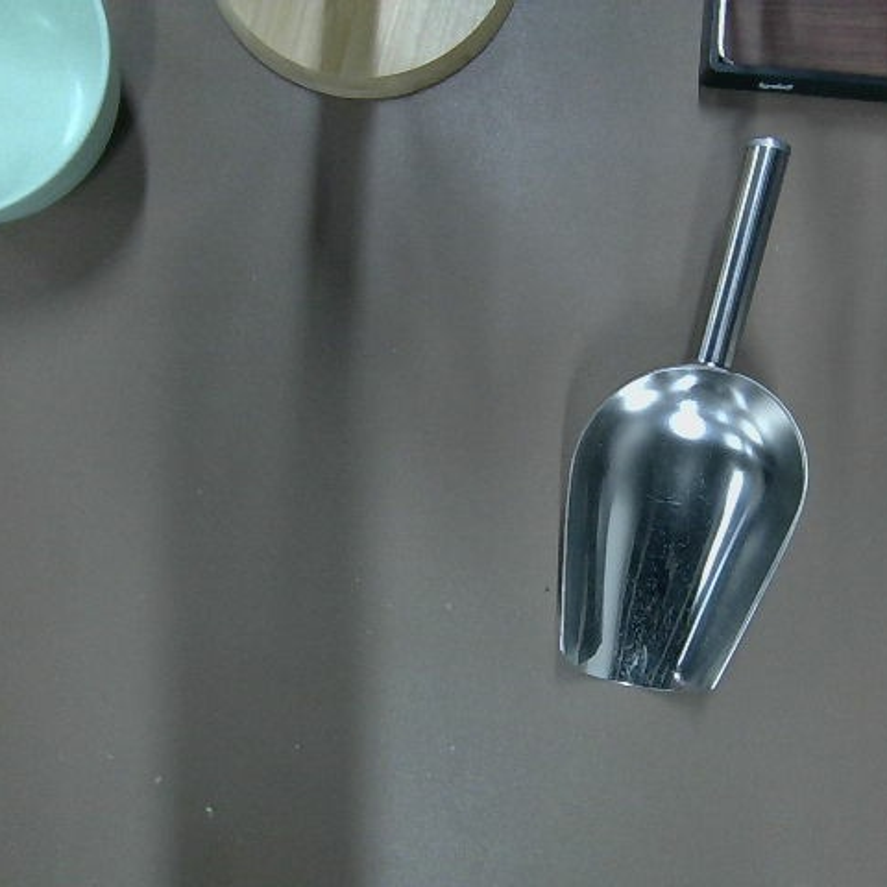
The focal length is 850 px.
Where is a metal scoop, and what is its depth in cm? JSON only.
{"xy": [688, 462], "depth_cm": 35.9}
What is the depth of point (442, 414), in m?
0.394
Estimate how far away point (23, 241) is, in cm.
39.5
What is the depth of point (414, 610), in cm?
39.2
